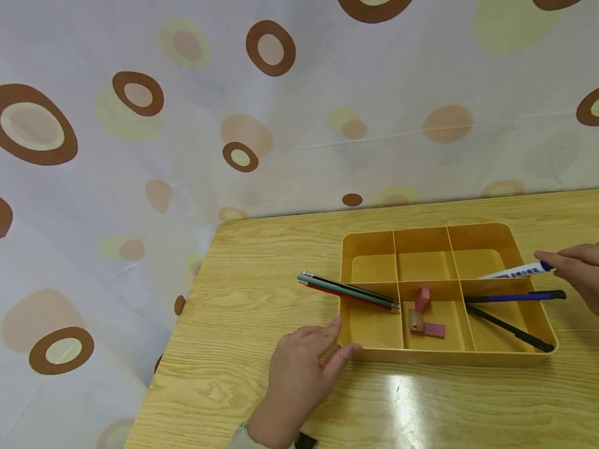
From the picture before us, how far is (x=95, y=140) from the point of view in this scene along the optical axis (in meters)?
0.489

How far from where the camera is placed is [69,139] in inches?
16.12

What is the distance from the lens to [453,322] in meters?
0.456

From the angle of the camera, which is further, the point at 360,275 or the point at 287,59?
the point at 360,275

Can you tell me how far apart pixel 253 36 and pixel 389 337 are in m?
0.523

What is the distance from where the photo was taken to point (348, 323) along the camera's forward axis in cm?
50.9

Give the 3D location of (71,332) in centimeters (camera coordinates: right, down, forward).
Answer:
(-32.9, 17.4, 45.4)

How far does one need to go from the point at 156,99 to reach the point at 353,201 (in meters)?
0.421

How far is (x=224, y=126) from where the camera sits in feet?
1.832

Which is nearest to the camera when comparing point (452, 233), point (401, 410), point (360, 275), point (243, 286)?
point (401, 410)

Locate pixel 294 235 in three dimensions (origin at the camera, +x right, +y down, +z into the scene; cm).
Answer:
(-1.2, 2.8, 68.5)

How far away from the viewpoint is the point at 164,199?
604 millimetres

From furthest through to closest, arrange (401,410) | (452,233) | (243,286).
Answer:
(243,286), (452,233), (401,410)

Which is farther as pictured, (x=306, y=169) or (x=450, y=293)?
(x=306, y=169)

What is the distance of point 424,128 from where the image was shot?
508mm

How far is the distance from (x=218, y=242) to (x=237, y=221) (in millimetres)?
76

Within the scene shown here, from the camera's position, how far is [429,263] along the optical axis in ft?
1.774

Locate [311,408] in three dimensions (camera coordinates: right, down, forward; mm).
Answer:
(14, 235, 353)

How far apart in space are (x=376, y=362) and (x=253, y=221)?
1.465 ft

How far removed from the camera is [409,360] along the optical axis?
0.446m

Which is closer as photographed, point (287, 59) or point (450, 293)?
point (287, 59)

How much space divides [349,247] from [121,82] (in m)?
0.458

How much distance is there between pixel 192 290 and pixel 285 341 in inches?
12.76
